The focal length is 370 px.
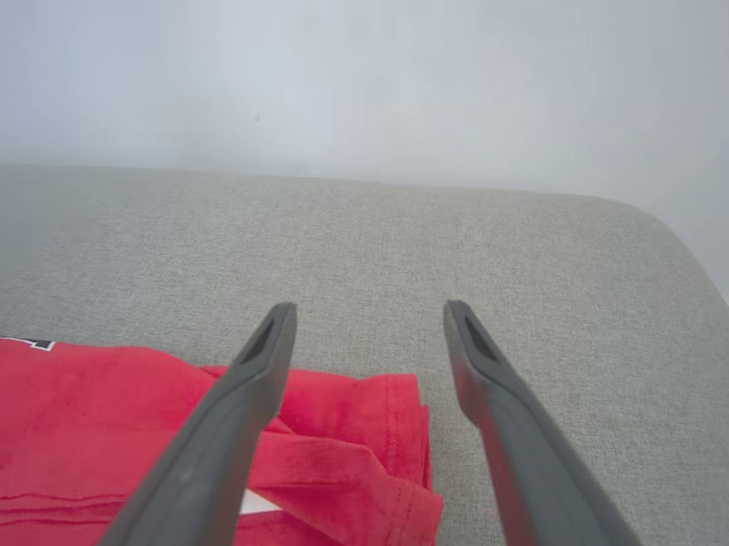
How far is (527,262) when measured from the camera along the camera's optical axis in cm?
29.7

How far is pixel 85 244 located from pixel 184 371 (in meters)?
0.19

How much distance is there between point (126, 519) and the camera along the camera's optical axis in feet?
0.17

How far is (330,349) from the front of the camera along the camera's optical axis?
0.779ft

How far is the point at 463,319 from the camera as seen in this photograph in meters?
0.10

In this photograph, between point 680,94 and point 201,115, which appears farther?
point 201,115

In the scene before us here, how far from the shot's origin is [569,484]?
5.6cm

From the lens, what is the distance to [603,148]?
17.65 inches

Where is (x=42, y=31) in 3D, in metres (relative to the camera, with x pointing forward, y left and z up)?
(0.474, 0.396, 0.297)

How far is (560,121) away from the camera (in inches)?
17.30

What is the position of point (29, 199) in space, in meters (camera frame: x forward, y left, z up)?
(0.377, 0.329, 0.072)

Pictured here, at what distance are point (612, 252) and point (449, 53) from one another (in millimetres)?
273

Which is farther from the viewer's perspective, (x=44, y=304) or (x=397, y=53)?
(x=397, y=53)

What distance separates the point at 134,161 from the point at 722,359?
0.72 metres

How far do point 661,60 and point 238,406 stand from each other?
0.52 m

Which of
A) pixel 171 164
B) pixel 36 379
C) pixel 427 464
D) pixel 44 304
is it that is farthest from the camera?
pixel 171 164

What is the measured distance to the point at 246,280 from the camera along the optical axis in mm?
282

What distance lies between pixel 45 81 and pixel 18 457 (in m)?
0.55

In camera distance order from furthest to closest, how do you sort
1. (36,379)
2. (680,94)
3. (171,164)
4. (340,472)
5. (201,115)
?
(171,164) → (201,115) → (680,94) → (36,379) → (340,472)

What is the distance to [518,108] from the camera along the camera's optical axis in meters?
0.44

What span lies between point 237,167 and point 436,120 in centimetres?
29.1

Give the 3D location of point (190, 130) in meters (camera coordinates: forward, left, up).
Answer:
(0.533, 0.237, 0.194)

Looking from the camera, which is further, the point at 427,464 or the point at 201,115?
the point at 201,115
